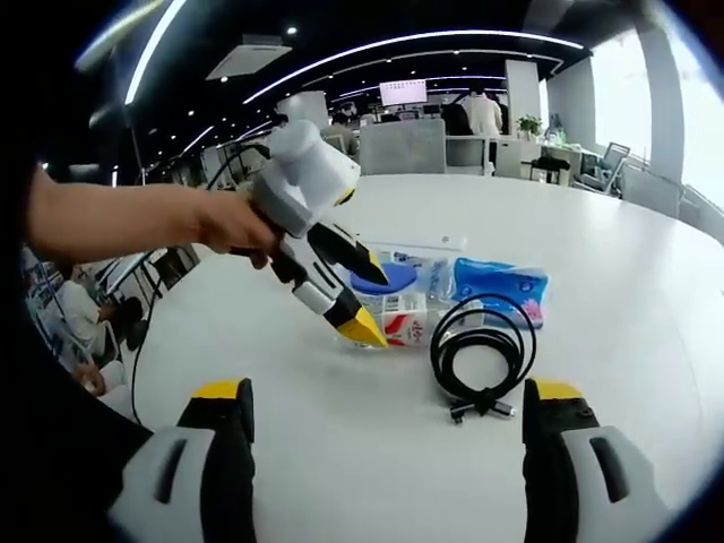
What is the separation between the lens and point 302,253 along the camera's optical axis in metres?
0.181

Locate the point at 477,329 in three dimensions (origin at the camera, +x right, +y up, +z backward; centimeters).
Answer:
(11.7, -6.7, -27.8)

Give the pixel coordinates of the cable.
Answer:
(481, 352)

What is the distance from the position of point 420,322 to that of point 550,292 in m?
0.239

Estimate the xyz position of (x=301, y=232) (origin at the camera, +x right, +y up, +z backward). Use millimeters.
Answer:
(-63, 33, -173)

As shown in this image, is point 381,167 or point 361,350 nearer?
point 361,350

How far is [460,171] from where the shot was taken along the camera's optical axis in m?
1.714

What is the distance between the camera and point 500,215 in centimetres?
55.9

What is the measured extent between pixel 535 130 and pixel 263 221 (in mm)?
3617

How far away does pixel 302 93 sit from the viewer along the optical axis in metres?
4.006

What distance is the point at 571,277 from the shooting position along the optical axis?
335mm

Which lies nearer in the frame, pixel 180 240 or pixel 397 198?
pixel 180 240

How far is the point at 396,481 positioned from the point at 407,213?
1.958 feet

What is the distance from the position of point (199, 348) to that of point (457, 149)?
195.4 cm

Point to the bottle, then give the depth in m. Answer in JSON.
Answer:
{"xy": [406, 329], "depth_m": 0.257}

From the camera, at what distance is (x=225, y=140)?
445.7 centimetres

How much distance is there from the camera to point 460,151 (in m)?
1.635

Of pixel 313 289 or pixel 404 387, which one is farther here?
pixel 404 387

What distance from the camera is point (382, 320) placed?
260 mm
